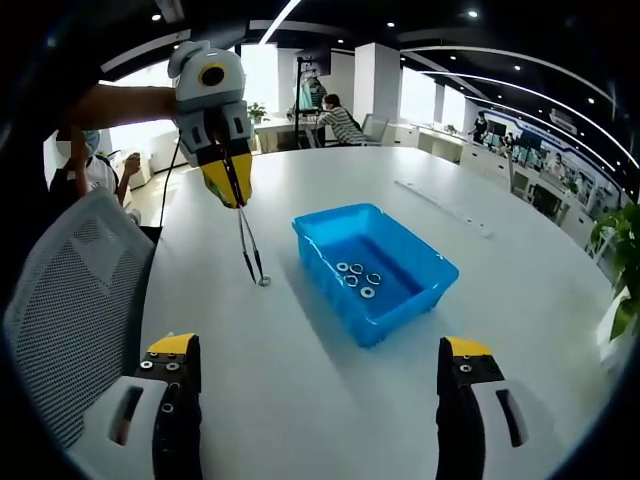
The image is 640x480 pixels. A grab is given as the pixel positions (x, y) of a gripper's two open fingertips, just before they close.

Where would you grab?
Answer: [[303, 294], [350, 279]]

